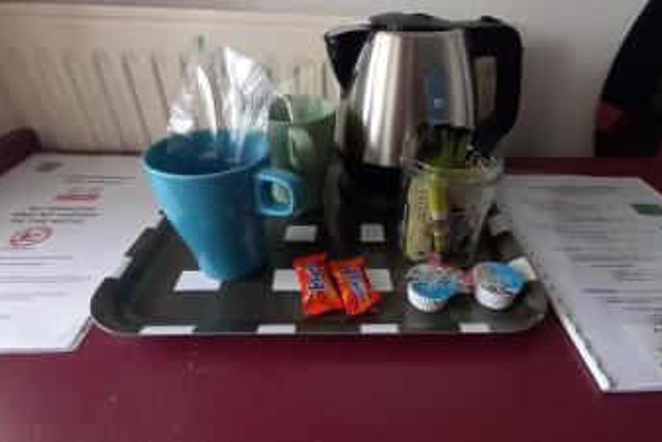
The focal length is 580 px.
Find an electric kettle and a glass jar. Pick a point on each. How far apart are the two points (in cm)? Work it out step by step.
Electric kettle: pixel (415, 91), depth ≈ 51.7 cm
Glass jar: pixel (446, 209), depth ≈ 48.1 cm
Offset across the image ≈ 10.9 cm
Depth offset = 51.7 - 48.1 = 3.6 cm
Distance = √(offset across the image² + depth offset²) = √(10.9² + 3.6²) = 11.5 cm
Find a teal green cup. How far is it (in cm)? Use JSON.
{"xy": [220, 197], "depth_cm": 41.7}
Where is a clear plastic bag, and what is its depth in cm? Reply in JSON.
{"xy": [220, 99], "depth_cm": 49.4}
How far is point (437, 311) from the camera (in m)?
0.45
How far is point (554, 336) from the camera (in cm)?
43.9
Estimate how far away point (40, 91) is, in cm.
67.1
